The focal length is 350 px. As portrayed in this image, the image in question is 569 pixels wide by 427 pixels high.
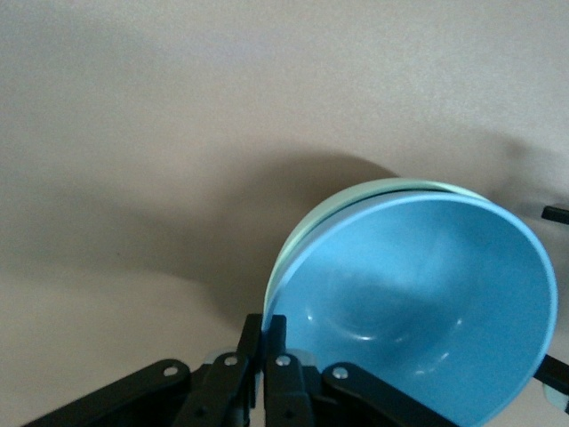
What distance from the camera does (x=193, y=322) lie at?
0.23 metres

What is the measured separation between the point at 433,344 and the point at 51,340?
241mm

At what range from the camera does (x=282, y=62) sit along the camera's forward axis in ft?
0.58

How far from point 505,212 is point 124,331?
0.23m

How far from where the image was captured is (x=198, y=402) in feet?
0.29

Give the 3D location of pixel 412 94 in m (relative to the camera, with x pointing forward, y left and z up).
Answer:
(0.189, -0.069, 0.068)

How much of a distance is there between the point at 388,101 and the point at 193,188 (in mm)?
120

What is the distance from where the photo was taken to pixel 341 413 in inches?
4.15

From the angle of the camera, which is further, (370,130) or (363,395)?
(370,130)

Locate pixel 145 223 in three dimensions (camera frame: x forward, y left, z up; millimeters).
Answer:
(202, 84, -4)

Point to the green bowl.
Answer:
(306,232)

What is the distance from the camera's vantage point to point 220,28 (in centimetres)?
16.8

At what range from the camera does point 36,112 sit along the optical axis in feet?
0.57

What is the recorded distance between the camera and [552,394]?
0.668 ft

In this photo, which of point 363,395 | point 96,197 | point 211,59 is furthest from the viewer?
point 96,197

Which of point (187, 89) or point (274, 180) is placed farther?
point (274, 180)

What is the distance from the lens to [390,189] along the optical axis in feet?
0.55

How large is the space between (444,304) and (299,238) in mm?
100
